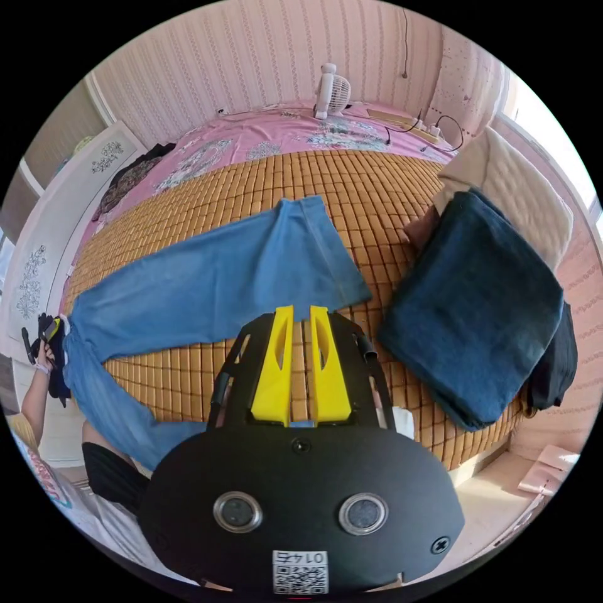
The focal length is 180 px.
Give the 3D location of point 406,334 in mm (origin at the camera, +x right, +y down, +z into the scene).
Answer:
(104, 26, 157)

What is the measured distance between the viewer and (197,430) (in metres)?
0.18

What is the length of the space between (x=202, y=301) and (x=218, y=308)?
0.114ft

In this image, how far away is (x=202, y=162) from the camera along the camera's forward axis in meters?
0.41

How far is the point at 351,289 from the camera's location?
0.22m

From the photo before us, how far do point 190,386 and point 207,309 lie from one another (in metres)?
0.11

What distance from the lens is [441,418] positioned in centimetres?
16.3

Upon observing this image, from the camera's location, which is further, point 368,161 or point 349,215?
point 368,161

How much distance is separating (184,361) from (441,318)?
329 millimetres

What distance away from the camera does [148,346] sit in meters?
0.22

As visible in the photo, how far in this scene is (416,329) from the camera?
154mm

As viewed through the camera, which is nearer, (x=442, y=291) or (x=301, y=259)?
(x=442, y=291)

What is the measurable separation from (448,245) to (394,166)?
36.0 centimetres

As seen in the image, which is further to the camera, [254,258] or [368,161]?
[368,161]

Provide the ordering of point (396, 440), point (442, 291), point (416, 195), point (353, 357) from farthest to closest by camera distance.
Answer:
point (416, 195) > point (442, 291) > point (353, 357) > point (396, 440)

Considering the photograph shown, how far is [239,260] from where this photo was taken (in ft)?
0.83

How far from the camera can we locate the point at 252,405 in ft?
0.20

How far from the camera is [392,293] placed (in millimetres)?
219

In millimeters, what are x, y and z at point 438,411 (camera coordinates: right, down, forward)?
(181, 138, 167)

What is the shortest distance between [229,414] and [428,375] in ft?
0.59

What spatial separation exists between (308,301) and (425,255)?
0.475 ft

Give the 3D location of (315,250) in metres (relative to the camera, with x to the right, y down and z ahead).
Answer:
(0.019, -0.084, 0.247)

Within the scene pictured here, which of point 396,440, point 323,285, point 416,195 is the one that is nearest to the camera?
point 396,440
